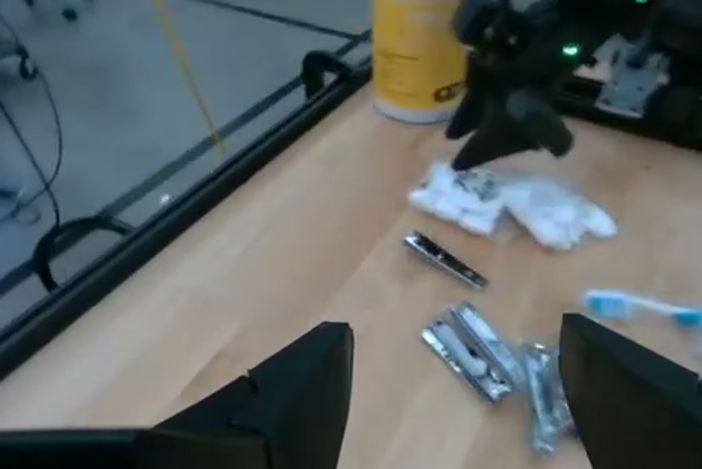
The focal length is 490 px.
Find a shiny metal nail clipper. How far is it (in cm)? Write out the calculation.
Position in the image: (420, 242)
Edge pixels: (407, 236), (484, 287)
Span in the image = sqrt((484 - 407)**2 + (287 - 236)**2) = 92 px
Real span ~ 7.8 cm
Distance = focal length * real span / span in the image = 490 * 7.8 / 92 = 41.5 cm
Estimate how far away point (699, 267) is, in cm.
41.9
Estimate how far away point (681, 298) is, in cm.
39.6
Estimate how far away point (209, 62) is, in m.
2.511
